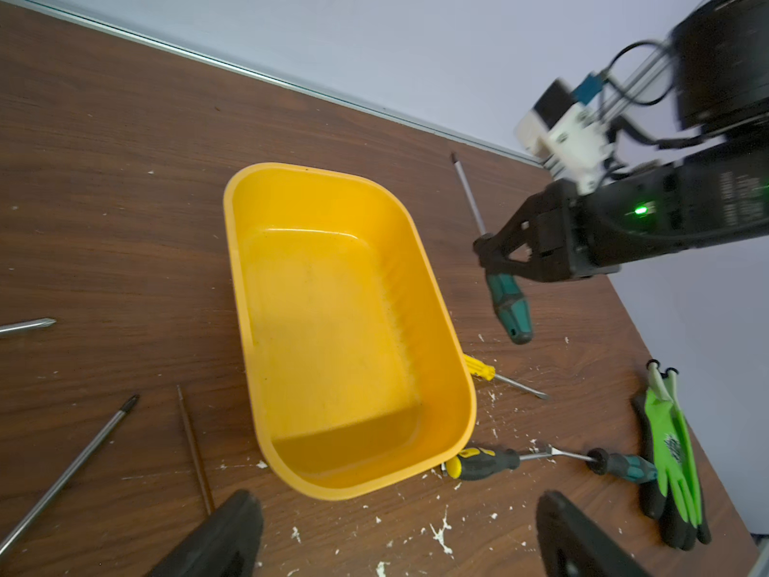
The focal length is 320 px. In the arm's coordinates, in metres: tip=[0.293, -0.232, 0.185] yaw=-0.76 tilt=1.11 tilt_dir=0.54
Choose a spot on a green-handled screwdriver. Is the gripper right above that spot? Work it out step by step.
Green-handled screwdriver: pixel (510, 305)
Spot straight below the gripper: (278, 518)
Error right in the picture ≈ 0.171 m
Error up in the picture ≈ 0.163 m
Picture right, in the arm's axes = (cos(yaw), sin(yaw)) = (cos(-0.76), sin(-0.76)) = (0.725, -0.689)
Picture up, in the arm's axes = (-sin(yaw), cos(yaw)) = (0.689, 0.725)
Move = error right · picture right + error up · picture up = 0.171 · (0.725, -0.689) + 0.163 · (0.689, 0.725) = (0.236, 0.000) m
Goal = tip + move = (0.293, -0.232) + (0.236, 0.000) = (0.529, -0.232) m
Length of the move = √(0.236² + 0.000²) = 0.236 m
Lined up (within 0.02 m)? 0.236 ≥ 0.02, so no
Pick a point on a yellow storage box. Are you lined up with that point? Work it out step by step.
Yellow storage box: pixel (363, 397)
Spot straight below the gripper: (278, 518)
Error right in the picture ≈ 0.055 m
Error up in the picture ≈ 0.084 m
Picture right, in the arm's axes = (cos(yaw), sin(yaw)) = (cos(-0.76), sin(-0.76)) = (0.725, -0.689)
Picture up, in the arm's axes = (-sin(yaw), cos(yaw)) = (0.689, 0.725)
Move = error right · picture right + error up · picture up = 0.055 · (0.725, -0.689) + 0.084 · (0.689, 0.725) = (0.098, 0.023) m
Goal = tip + move = (0.293, -0.232) + (0.098, 0.023) = (0.391, -0.209) m
Length of the move = √(0.098² + 0.023²) = 0.101 m
Lined up (within 0.02 m)? 0.101 ≥ 0.02, so no
